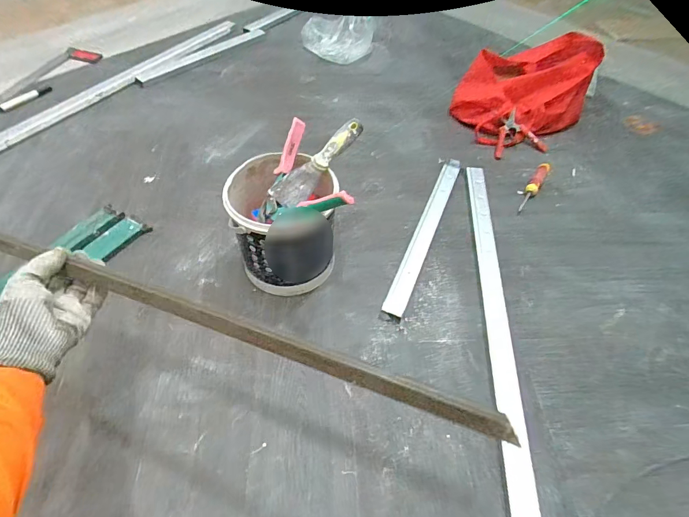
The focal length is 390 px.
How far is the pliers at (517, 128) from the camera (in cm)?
103.4
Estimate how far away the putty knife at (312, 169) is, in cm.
66.1
